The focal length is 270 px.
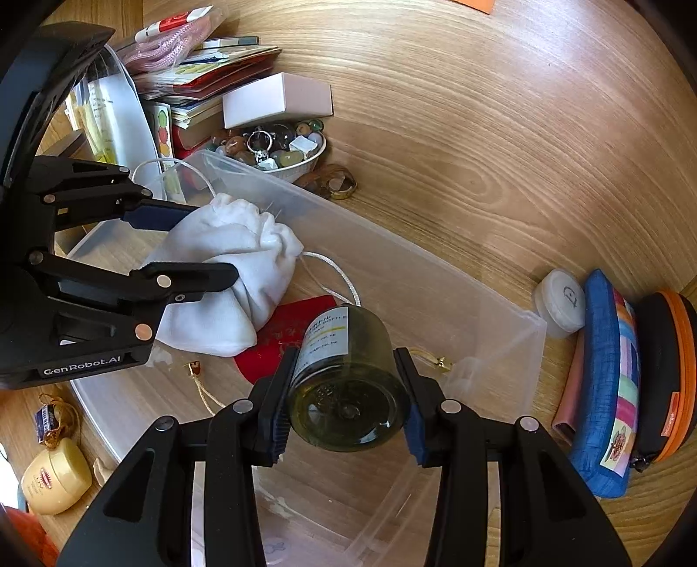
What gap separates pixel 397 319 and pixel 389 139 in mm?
161

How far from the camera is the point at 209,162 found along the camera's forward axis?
170mm

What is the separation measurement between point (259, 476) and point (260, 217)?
154 millimetres

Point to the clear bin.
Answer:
[500, 349]

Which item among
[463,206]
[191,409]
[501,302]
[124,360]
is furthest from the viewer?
[463,206]

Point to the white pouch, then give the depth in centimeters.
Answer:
(263,274), 14.3 centimeters

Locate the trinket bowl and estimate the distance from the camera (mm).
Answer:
(279,152), 197 mm

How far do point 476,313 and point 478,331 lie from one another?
0.014 metres

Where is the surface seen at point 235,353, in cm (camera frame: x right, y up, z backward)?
(-5.8, -3.4, -13.3)

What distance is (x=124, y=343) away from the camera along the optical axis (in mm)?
68

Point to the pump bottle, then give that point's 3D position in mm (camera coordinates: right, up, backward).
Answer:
[348, 371], at (1, -25, -81)

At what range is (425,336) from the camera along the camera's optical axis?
6.78 inches

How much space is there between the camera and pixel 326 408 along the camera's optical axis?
0.082 m

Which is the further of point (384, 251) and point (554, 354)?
point (554, 354)

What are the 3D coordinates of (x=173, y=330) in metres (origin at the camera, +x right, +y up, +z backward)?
(-0.096, -0.022, -0.127)

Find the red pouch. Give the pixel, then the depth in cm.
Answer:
[283, 336], 16.1 cm

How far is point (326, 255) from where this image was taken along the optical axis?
0.169m

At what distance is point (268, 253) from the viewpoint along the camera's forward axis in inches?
5.71

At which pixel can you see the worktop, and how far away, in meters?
(479, 152), 0.184 meters

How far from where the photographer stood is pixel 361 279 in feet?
0.548

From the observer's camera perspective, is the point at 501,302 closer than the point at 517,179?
Yes

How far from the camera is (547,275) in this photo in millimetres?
207

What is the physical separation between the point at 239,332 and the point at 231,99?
0.192 m
